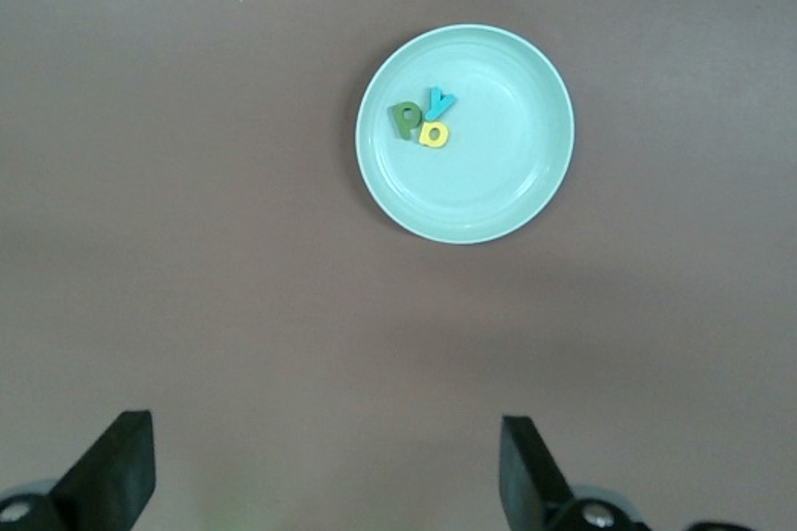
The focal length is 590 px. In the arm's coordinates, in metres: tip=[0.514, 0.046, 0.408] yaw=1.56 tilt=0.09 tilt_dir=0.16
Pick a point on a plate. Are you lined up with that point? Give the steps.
Plate: pixel (474, 188)
Where the gripper would land: (348, 188)
Error right in the image ≈ 0.120 m
Error up in the image ≈ -0.002 m
Image right, in the arm's axes = (cos(yaw), sin(yaw)) = (cos(1.56), sin(1.56)) = (0.011, 1.000)
Image up, in the arm's axes = (-sin(yaw), cos(yaw)) = (-1.000, 0.011)
Move = error right × image right + error up × image up = 0.120 × (0.011, 1.000) + (-0.002) × (-1.000, 0.011) = (0.003, 0.120) m
Target = tip + move = (0.514, 0.046) + (0.003, 0.120) = (0.517, 0.166) m
Length of the move = √(0.003² + 0.120²) = 0.120 m
Lined up (within 0.02 m)? 0.120 ≥ 0.02, so no
